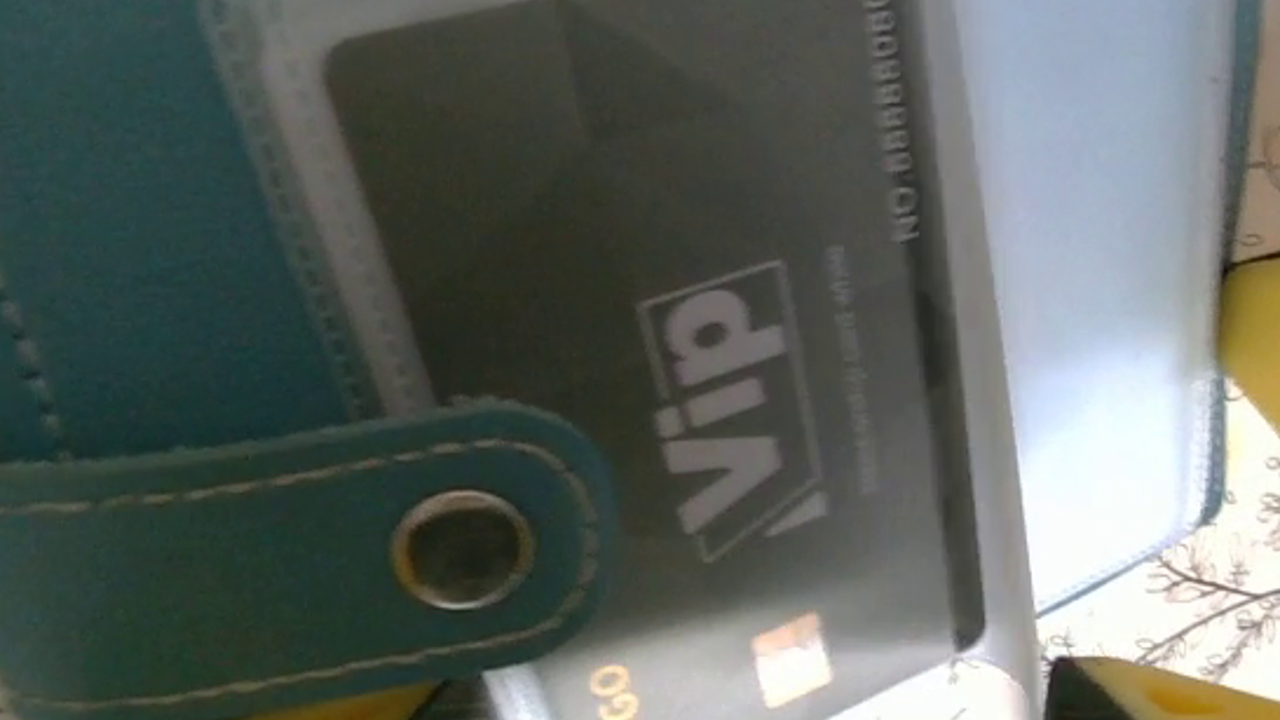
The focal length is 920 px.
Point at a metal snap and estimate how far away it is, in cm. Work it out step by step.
Pixel: (463, 547)
Edge pixels: (392, 549), (533, 549)
Size in pixels = 533 − 392 = 141 px
Actual size ≈ 1.0 cm
Depth = focal length × actual size ÷ size in pixels = 920 × 1.0 ÷ 141 = 6.5 cm
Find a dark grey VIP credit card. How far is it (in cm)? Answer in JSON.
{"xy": [650, 188], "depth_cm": 8.4}
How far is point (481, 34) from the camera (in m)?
0.075
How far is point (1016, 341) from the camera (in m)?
0.119
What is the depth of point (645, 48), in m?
0.082
